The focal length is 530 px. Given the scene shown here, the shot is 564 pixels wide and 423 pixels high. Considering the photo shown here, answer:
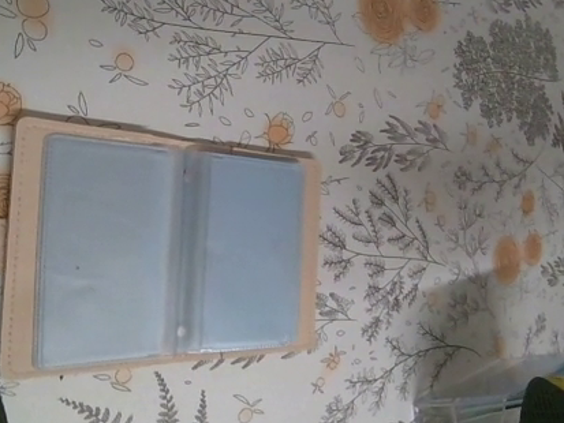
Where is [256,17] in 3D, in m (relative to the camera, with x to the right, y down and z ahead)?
(-0.014, -0.102, 0.279)

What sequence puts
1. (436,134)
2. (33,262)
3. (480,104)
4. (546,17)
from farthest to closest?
(546,17) > (480,104) > (436,134) > (33,262)

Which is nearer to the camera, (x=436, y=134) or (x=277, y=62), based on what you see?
(x=277, y=62)

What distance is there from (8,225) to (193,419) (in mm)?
127

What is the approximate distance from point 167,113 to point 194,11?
53mm

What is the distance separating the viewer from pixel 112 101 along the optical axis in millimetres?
231

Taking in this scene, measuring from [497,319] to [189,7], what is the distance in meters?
0.33

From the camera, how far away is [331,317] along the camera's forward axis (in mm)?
312

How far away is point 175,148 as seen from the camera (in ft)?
0.80

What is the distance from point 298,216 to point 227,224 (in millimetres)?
44

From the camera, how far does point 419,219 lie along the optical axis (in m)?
0.36

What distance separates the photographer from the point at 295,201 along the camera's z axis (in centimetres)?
28.2

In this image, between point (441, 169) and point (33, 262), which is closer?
point (33, 262)

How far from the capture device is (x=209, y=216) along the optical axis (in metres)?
0.25

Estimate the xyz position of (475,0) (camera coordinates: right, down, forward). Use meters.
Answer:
(0.144, -0.158, 0.403)

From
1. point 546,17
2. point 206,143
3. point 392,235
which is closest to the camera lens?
point 206,143

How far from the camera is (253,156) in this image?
272 mm

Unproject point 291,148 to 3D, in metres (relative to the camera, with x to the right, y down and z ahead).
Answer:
(0.005, -0.035, 0.294)

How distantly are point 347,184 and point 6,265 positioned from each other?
0.19 m

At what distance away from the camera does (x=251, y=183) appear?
0.26m

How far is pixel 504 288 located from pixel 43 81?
0.36 m

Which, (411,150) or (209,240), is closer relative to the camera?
(209,240)

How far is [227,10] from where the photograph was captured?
268mm
